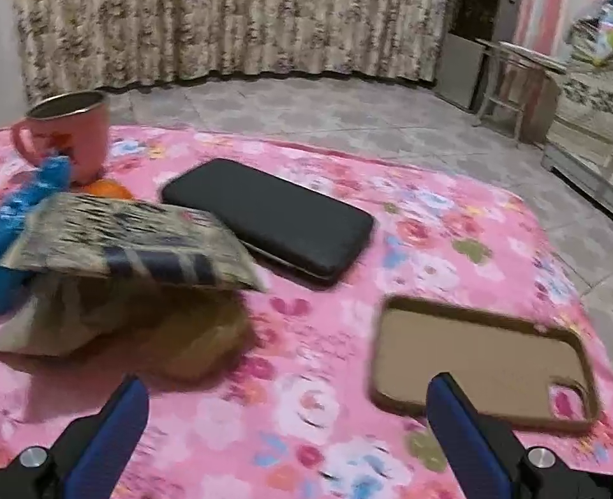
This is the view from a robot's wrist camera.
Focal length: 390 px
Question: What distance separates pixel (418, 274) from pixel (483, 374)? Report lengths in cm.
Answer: 8 cm

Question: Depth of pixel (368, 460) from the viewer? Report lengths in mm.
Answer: 155 mm

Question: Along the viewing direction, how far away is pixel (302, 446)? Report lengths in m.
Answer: 0.16 m

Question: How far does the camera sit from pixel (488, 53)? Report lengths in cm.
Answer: 214 cm

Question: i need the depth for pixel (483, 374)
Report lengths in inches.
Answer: 8 in

